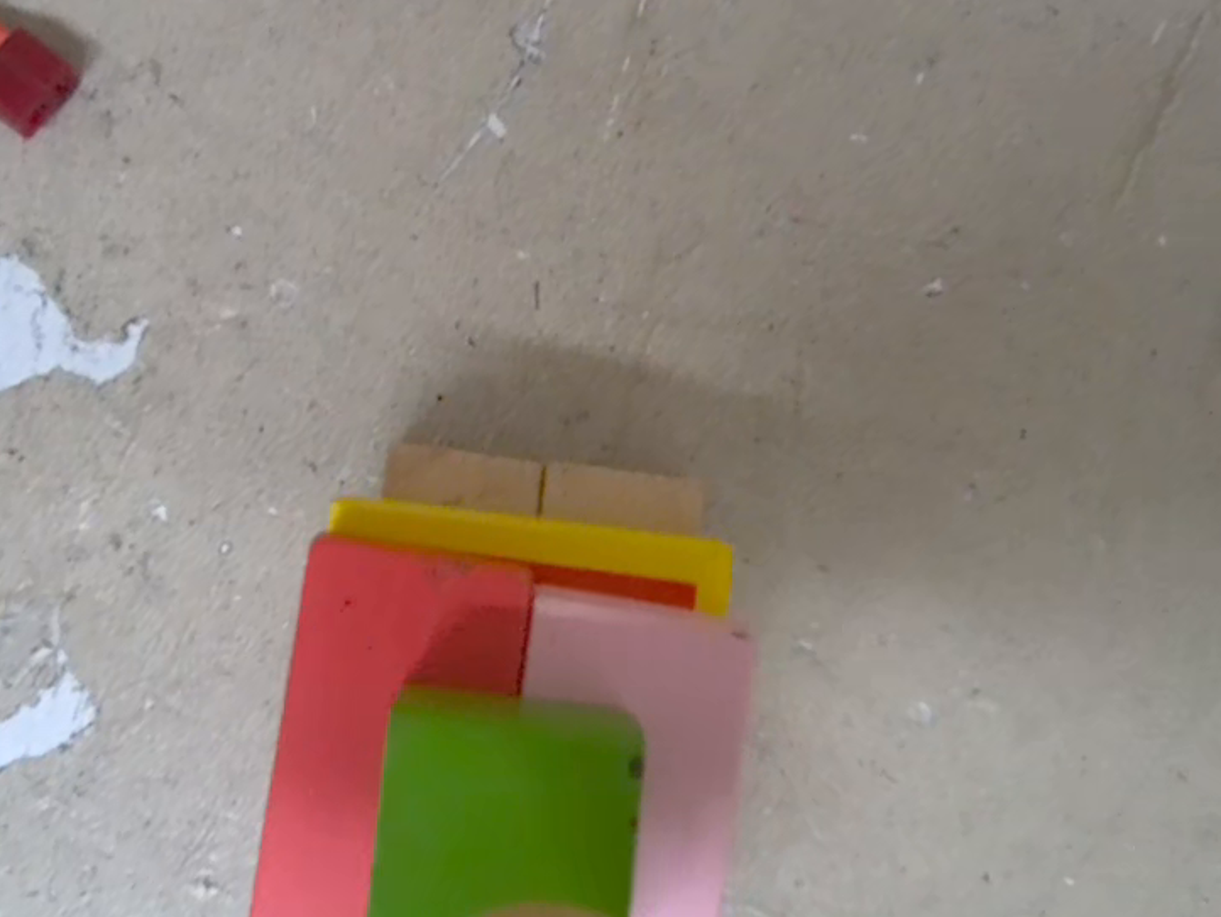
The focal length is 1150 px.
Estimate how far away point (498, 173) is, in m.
0.194
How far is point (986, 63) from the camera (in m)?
0.196
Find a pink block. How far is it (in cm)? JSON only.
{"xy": [614, 652], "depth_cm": 14.4}
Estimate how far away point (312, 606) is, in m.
0.145
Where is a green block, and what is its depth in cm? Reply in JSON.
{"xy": [513, 779], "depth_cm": 12.9}
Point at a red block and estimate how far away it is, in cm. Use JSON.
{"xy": [401, 618], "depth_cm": 14.4}
